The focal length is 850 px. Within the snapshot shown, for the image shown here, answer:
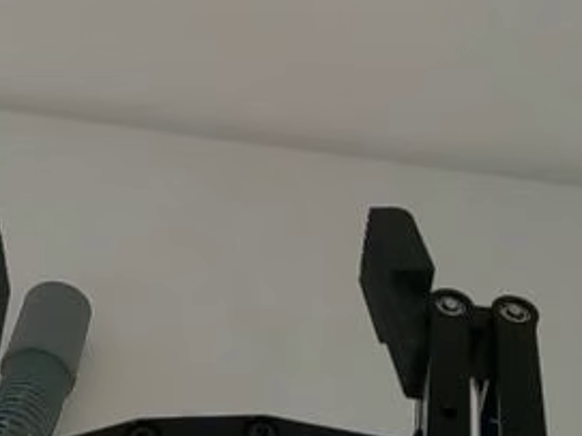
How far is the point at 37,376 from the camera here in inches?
11.54

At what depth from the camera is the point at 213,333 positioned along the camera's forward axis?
14.96 inches

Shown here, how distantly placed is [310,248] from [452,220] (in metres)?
0.08

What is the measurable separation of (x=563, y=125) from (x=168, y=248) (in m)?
0.23

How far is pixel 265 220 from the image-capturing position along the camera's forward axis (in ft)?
1.48

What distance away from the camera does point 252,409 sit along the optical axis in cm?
35.1

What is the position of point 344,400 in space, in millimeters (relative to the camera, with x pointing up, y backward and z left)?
(-74, -361, -20)

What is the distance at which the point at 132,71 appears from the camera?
0.49 metres

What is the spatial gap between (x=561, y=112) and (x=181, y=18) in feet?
0.70

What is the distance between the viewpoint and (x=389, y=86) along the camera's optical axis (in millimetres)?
479

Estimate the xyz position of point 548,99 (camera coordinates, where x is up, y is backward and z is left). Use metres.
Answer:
(0.065, -0.477, -0.137)

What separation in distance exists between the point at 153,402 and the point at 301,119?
0.21 meters

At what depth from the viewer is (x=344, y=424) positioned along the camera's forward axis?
35.1 centimetres

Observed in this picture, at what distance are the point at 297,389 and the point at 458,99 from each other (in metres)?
0.20

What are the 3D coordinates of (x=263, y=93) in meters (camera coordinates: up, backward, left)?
(0.072, -0.489, 0.017)

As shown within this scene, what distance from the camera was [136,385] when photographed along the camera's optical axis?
35.0cm

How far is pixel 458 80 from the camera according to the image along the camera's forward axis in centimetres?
47.4

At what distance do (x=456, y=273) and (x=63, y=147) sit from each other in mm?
228
